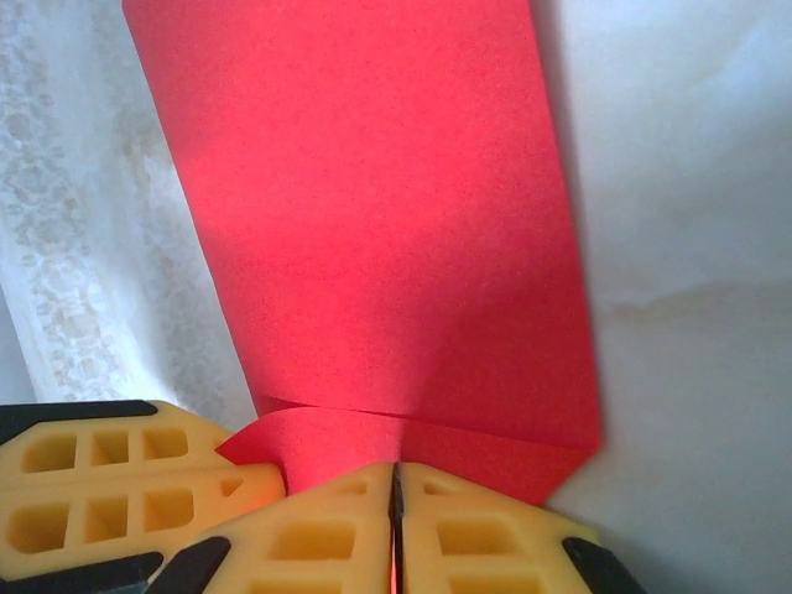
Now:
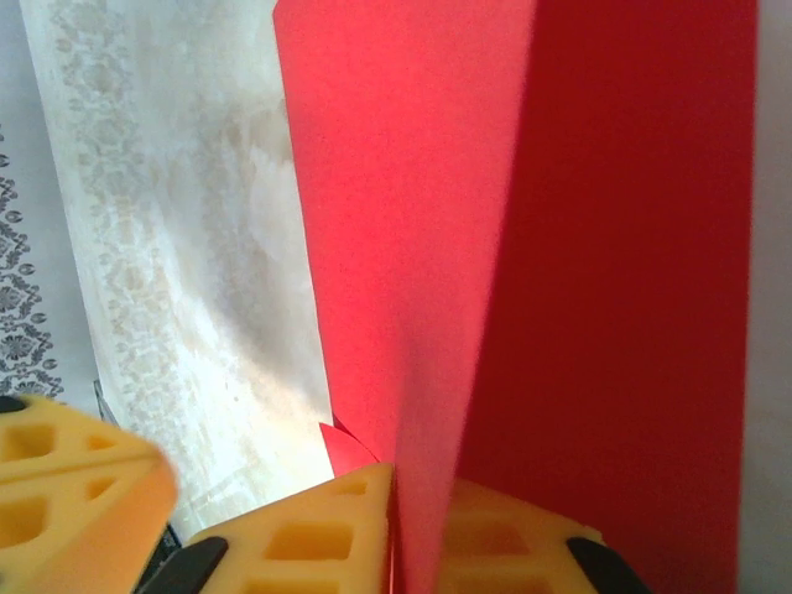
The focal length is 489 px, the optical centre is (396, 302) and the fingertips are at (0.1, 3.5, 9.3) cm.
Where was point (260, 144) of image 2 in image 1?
[150, 154]
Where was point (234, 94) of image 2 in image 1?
[122, 110]
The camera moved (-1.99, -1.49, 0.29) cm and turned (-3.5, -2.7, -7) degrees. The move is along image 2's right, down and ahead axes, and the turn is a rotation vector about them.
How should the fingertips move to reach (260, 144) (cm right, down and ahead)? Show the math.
Match in image 1: (150, 154)
Lens distortion: small
With the camera's turn undone = (150, 154) rotated by (3.5, 2.7, 7) degrees = (195, 97)
Disparity in x = 195 - 260 = -65 px
Pixels from centre = 195 - 396 = -201 px
Depth = (focal length * move right - pixels from centre * move ahead) / disparity = (489 * (-1.99) - (-201) * 0.29) / (-65) = (-973.11 - (-58.29)) / (-65) = -914.82 / (-65) = 14.1 cm
Right of the camera = (x - centre x) * depth / focal length = (260 - 396) * 14.1 / 489 = -3.9 cm
Down from the camera = (y - centre y) * depth / focal length = (144 - 302) * 14.1 / 489 = -4.6 cm
Offset = (right, down, depth) - fingertips = (-3.9, -4.6, 14.1) - (0.1, 3.5, 9.3) = (-4.0, -8.1, 4.8) cm
Between the fingers? no
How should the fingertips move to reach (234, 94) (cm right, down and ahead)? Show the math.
Match in image 1: (122, 110)
Lens distortion: small
With the camera's turn undone = (122, 110) rotated by (3.5, 2.7, 7) degrees = (171, 49)
Disparity in x = 171 - 234 = -63 px
Pixels from centre = 171 - 396 = -225 px
Depth = (focal length * move right - pixels from centre * move ahead) / disparity = (489 * (-1.99) - (-225) * 0.29) / (-63) = (-973.11 - (-65.25)) / (-63) = -907.86 / (-63) = 14.4 cm
Right of the camera = (x - centre x) * depth / focal length = (234 - 396) * 14.4 / 489 = -4.8 cm
Down from the camera = (y - centre y) * depth / focal length = (94 - 302) * 14.4 / 489 = -6.1 cm
Offset = (right, down, depth) - fingertips = (-4.8, -6.1, 14.4) - (0.1, 3.5, 9.3) = (-4.9, -9.6, 5.1) cm
Between the fingers? no
